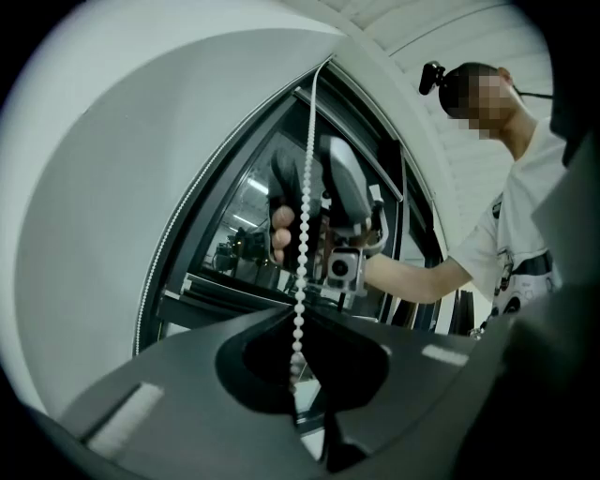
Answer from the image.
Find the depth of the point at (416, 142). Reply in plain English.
Around 84.4 cm.
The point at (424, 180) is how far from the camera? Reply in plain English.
It's 109.2 cm away.
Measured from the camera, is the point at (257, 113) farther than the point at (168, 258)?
yes
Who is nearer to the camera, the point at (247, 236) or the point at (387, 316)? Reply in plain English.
The point at (247, 236) is closer to the camera.
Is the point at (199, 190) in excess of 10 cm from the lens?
yes
